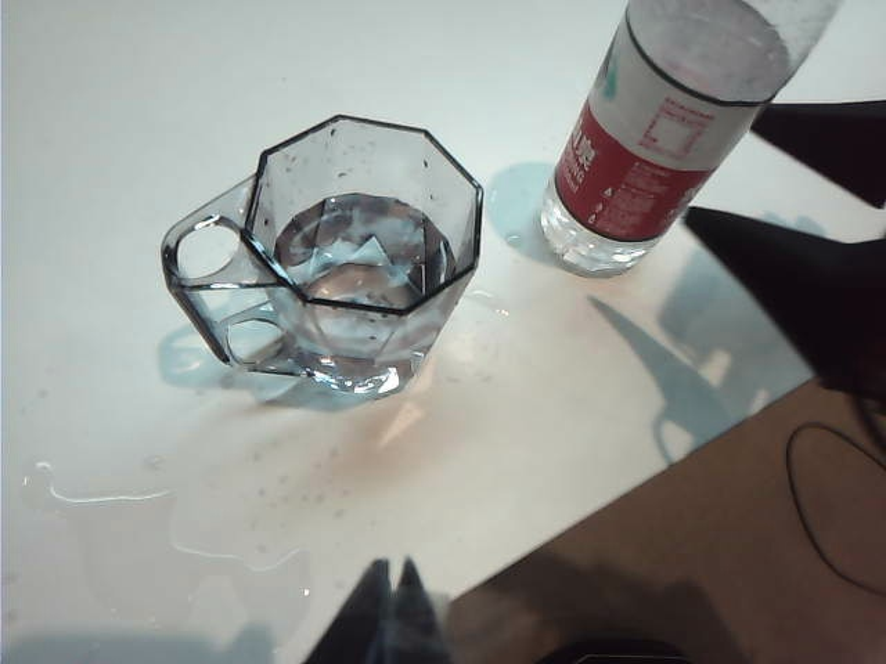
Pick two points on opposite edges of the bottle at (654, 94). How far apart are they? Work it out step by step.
Physical size: about 6.2 cm
Edges: (606, 56), (728, 153)
Apparent size = sqrt((728 - 606)^2 + (153 - 56)^2) = 156 px
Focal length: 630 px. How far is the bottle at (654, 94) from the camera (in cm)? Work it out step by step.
Distance from the camera = focal length * physical size / apparent size = 630 * 6.2 / 156 = 25.0 cm
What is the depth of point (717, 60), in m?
0.223
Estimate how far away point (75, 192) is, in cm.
31.0
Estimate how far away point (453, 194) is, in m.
0.229
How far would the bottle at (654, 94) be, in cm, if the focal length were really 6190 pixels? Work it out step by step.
Distance from the camera = focal length * physical size / apparent size = 6190 * 6.2 / 156 = 246.0 cm
